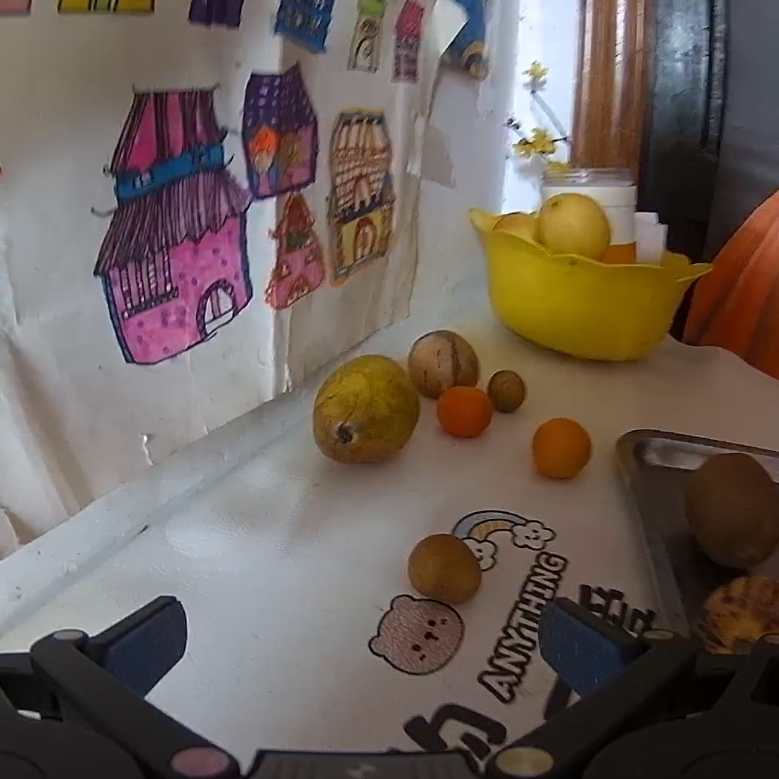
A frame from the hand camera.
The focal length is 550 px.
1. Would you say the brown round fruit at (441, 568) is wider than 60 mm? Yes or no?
no
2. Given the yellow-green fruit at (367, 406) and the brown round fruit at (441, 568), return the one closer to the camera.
brown round fruit
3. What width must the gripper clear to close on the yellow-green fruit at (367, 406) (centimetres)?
5.7
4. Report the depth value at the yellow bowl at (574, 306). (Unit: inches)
15.6
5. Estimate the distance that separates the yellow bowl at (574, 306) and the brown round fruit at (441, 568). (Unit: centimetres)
28.2
